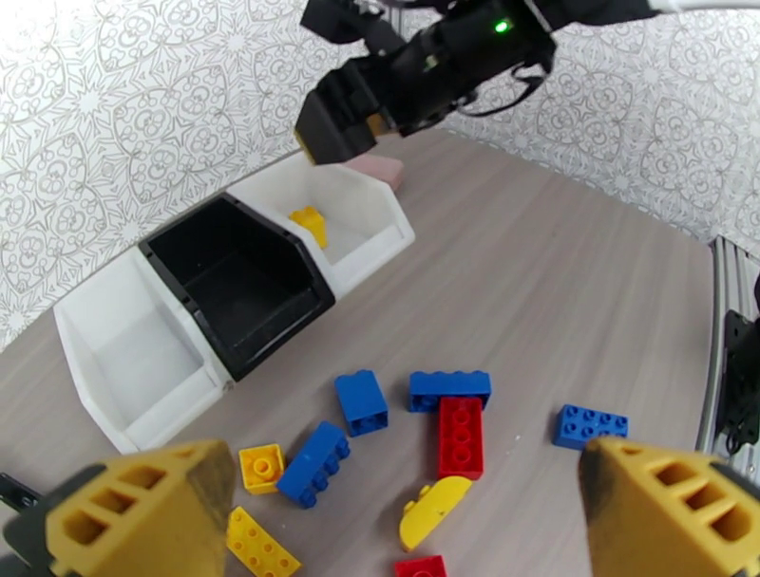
The blue lego at [304, 477] vs the black container at [243, 275]: smaller in real life is the blue lego.
Left/right direction to push the small blue brick at [362, 401] to the black container at [243, 275]: left.
the black container at [243, 275] is the destination; in depth from the camera, the blue lego at [304, 477] goes farther
Against the black container at [243, 275], in depth from the camera, the small blue brick at [362, 401] is closer.
Vertical direction of the blue lego at [304, 477] from the black container at [243, 275] in the frame: down
the on-screen vertical direction for getting the small blue brick at [362, 401] to the black container at [243, 275] is up
